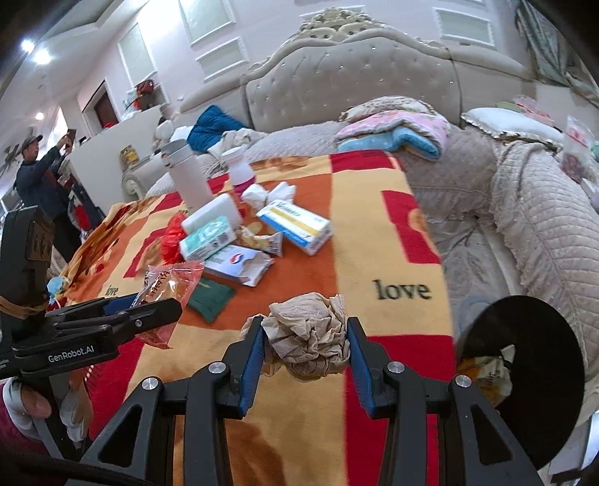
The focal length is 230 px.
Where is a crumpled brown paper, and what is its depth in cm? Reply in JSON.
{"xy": [309, 338], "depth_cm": 10.3}
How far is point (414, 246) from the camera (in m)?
0.24
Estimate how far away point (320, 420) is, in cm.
14.0
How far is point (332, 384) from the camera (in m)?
0.16
